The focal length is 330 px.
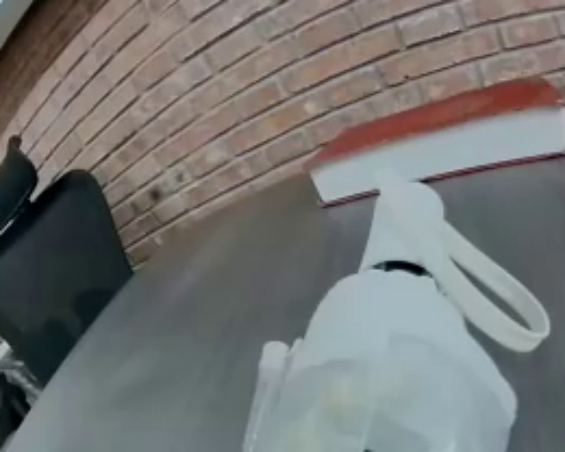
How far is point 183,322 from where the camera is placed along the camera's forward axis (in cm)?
35.3

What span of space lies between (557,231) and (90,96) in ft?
3.304

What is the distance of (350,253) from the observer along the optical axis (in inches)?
11.41

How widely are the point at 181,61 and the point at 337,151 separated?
0.535 meters

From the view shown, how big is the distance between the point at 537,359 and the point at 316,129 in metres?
0.681

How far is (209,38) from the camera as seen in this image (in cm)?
70.7

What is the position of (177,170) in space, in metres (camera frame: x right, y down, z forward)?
(-0.269, -0.146, 0.875)

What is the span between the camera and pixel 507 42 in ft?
1.778

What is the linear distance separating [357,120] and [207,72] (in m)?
0.341

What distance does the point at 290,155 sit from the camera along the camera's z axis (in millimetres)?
779

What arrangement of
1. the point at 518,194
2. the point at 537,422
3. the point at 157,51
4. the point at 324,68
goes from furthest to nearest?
the point at 157,51 > the point at 324,68 > the point at 518,194 > the point at 537,422

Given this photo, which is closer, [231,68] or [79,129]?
[231,68]

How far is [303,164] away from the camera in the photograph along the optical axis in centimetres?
78.0

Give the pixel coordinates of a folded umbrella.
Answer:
(379, 416)

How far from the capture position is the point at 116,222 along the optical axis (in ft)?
3.325

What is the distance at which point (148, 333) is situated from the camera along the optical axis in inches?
15.02

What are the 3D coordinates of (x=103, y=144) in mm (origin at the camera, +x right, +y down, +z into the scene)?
(-483, -234, 895)

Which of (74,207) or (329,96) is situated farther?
(74,207)
